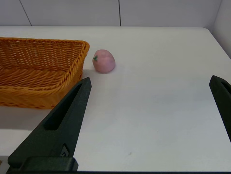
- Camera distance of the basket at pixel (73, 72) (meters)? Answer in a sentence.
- Seen from the camera, the basket at pixel (73, 72) lies at a depth of 0.315 m.
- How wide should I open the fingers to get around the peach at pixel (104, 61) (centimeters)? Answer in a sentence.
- The width across the peach at pixel (104, 61) works out to 5.8 cm.
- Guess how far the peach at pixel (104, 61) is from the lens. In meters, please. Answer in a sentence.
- The z-distance from the camera to the peach at pixel (104, 61) is 0.402 m.
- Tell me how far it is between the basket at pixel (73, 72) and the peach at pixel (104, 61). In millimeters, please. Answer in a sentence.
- The distance from the basket at pixel (73, 72) to the peach at pixel (104, 61) is 104 mm.
